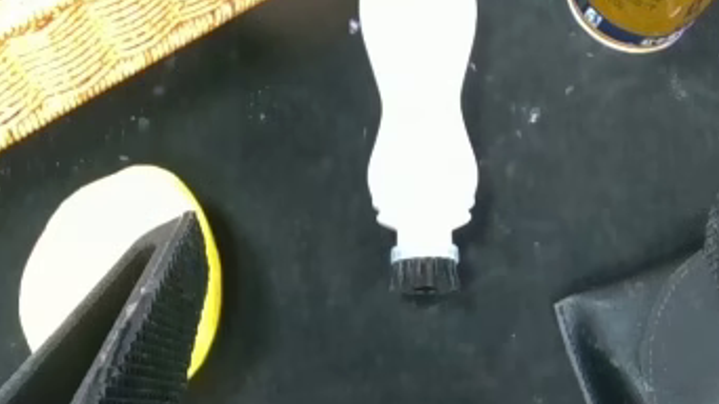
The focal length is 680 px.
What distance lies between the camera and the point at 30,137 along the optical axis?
0.966ft

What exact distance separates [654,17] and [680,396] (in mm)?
163

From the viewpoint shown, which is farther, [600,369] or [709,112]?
[709,112]

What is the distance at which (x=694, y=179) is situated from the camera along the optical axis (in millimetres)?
302

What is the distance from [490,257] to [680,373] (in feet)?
0.286

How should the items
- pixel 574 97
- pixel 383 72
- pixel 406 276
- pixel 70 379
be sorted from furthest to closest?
1. pixel 574 97
2. pixel 383 72
3. pixel 406 276
4. pixel 70 379

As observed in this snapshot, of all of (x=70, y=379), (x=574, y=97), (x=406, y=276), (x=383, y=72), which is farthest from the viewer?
(x=574, y=97)

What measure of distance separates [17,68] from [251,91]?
3.57 inches

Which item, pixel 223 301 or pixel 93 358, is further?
pixel 223 301

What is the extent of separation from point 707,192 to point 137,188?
0.243 m

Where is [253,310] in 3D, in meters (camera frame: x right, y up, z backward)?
(-0.042, -0.044, -0.276)

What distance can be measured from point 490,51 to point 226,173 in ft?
0.437

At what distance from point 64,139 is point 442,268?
0.167 meters

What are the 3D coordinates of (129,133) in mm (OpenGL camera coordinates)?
(-97, 28, -297)

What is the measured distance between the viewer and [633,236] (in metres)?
0.292

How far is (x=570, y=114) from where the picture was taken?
309mm

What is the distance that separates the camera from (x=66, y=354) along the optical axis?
8.3 cm

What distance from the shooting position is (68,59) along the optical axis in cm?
27.2

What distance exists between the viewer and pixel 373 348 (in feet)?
0.895

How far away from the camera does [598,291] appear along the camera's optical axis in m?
0.276

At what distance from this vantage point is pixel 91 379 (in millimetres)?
79

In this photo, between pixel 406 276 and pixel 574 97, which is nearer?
pixel 406 276

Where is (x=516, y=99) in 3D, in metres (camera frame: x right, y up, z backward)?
(0.072, 0.046, -0.310)
